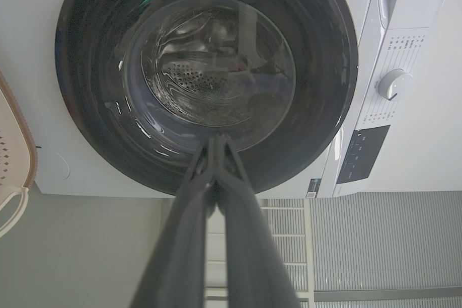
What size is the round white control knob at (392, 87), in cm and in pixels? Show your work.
Physical size ≈ 5.8 cm
Edges: (387, 99), (402, 70)
Apparent size = √((402 - 387)² + (99 - 70)²) = 33 px
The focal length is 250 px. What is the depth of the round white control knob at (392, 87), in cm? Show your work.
Distance from the camera = focal length · physical size / apparent size = 250 · 5.8 / 33 = 43.9 cm
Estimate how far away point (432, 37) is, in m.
0.425
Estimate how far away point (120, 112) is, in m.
0.461
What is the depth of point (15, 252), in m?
0.582
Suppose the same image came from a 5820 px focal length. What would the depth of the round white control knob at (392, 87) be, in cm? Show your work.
Distance from the camera = focal length · physical size / apparent size = 5820 · 5.8 / 33 = 1022.9 cm
